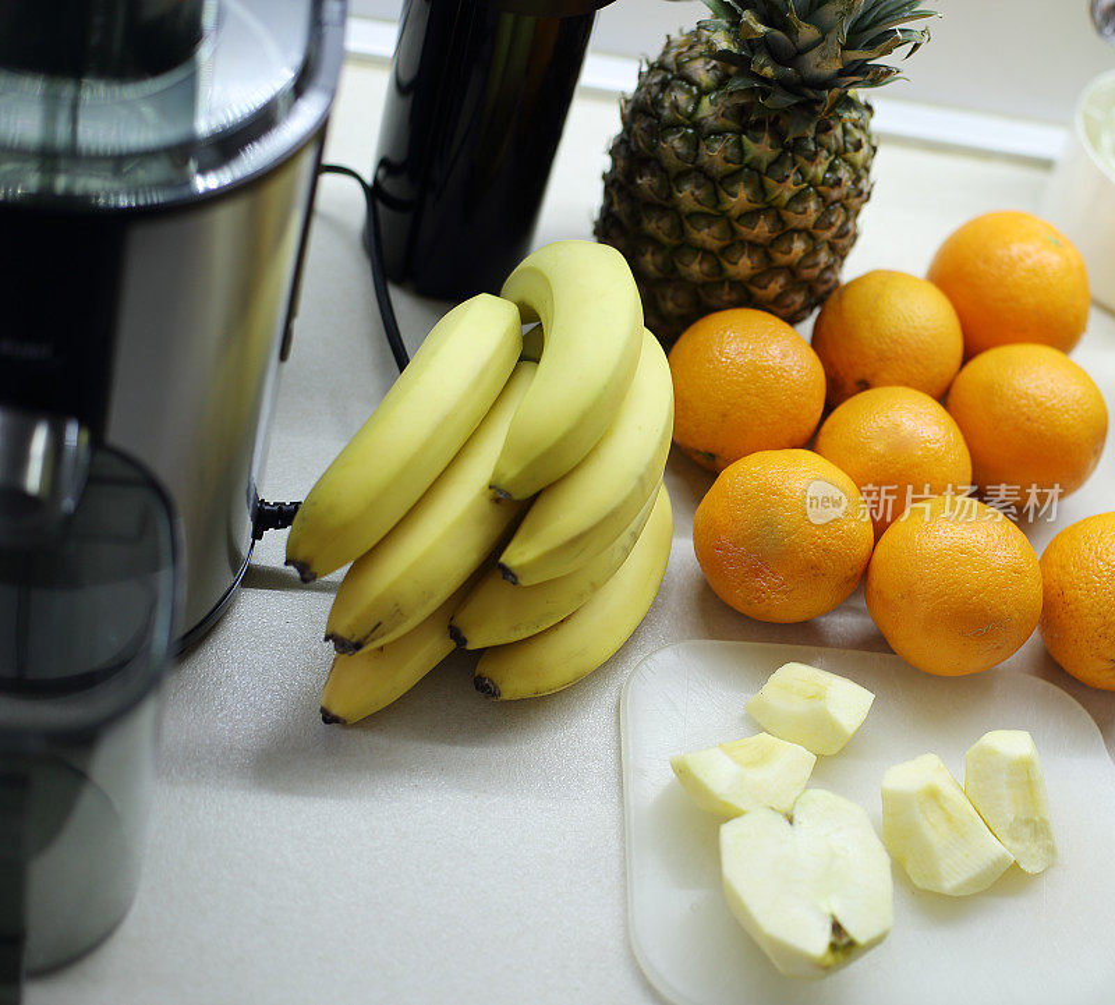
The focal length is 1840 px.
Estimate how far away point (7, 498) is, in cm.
62.6
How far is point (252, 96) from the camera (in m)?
0.627
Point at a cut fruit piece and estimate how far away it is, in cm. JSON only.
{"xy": [809, 883], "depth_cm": 72.0}
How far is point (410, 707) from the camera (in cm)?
79.9
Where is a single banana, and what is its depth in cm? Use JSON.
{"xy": [431, 541], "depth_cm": 73.8}
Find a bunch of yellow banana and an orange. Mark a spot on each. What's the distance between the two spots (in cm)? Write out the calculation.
Bunch of yellow banana: at (501, 492), depth ≈ 72.7 cm
Orange: at (782, 535), depth ≈ 82.3 cm
Offset across the image ≈ 12.5 cm
Depth offset = 82.3 - 72.7 = 9.6 cm
Straight-line distance = sqrt(offset across the image^2 + depth offset^2) = sqrt(12.5^2 + 9.6^2) = 15.8 cm
